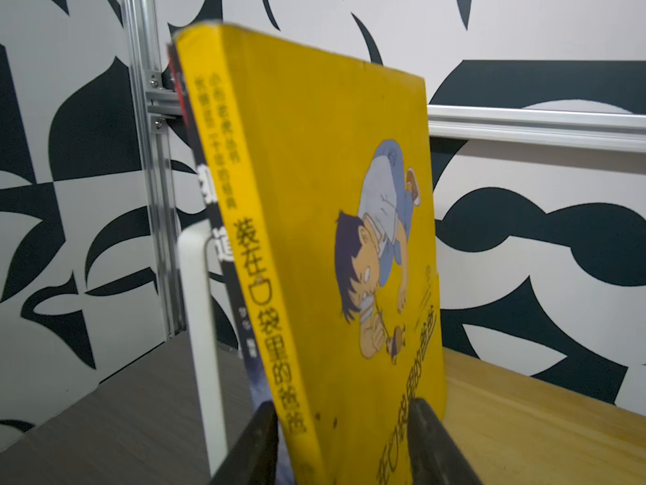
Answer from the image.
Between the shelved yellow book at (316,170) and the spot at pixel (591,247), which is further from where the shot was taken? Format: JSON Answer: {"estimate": "spot at pixel (591,247)"}
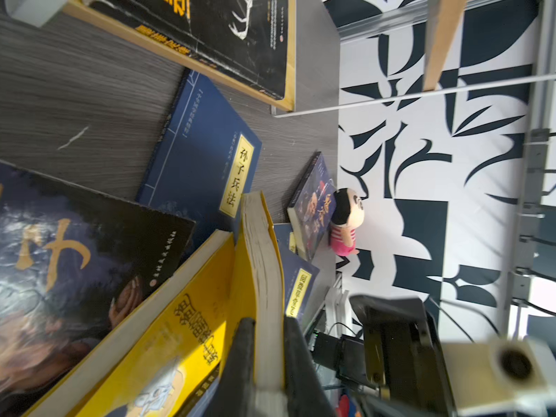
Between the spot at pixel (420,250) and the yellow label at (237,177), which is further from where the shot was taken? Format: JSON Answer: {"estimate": "spot at pixel (420,250)"}
